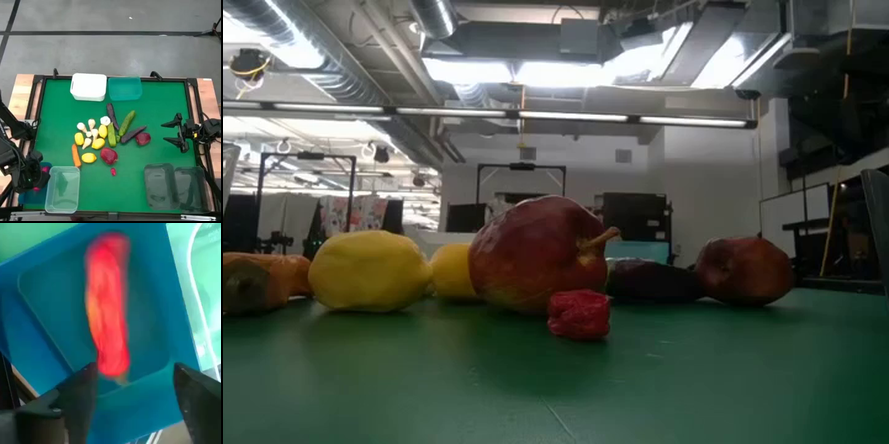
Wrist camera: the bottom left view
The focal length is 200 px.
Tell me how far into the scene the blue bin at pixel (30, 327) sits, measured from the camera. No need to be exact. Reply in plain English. It's 182 mm away.
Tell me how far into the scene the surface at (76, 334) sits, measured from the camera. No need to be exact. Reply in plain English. It's 210 mm away.
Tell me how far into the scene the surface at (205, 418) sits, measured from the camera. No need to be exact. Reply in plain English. It's 70 mm away.
